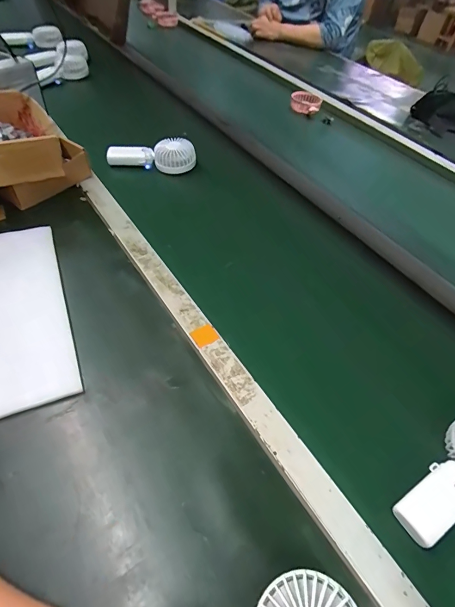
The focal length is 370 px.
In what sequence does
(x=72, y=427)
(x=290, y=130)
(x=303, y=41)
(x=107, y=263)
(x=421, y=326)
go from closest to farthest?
(x=72, y=427) → (x=107, y=263) → (x=421, y=326) → (x=290, y=130) → (x=303, y=41)

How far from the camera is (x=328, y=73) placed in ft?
4.423

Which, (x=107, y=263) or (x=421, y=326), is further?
(x=421, y=326)

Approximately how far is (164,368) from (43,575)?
23.3cm

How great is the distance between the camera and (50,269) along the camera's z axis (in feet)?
1.788

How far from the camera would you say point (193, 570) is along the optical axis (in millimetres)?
349

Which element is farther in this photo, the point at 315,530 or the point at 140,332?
the point at 140,332

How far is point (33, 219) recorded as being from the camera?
657mm

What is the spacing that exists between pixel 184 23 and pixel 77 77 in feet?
2.313

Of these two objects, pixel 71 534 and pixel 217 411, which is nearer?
pixel 71 534

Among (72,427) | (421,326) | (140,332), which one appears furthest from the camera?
(421,326)

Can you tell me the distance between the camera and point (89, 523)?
0.360 metres

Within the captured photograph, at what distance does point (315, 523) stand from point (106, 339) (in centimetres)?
32.8

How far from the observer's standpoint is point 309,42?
1394mm

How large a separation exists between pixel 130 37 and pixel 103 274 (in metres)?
1.200

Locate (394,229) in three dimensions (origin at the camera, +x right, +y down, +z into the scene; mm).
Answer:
(415, -183, 909)

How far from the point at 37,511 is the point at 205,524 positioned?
167 mm

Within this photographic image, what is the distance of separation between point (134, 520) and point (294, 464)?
17.7cm

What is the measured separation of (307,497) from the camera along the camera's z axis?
39.1cm

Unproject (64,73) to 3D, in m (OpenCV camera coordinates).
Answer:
(-0.450, -0.637, 1.015)

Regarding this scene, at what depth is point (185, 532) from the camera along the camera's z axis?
36.7 cm

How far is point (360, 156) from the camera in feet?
3.226

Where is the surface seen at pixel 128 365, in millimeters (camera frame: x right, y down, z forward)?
(-128, 81, 477)
